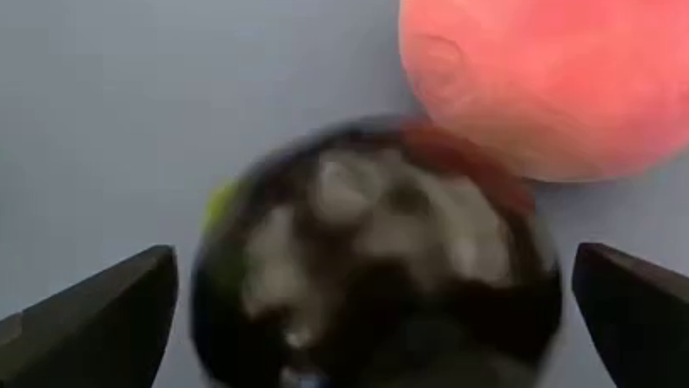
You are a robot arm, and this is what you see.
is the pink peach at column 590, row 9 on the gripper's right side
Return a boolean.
True
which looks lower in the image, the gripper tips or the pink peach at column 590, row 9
The gripper tips.
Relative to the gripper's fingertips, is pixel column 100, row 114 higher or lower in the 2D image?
Higher.
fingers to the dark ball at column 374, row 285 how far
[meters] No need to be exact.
0.03 meters.
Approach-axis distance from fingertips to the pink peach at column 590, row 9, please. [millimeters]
6 millimeters.
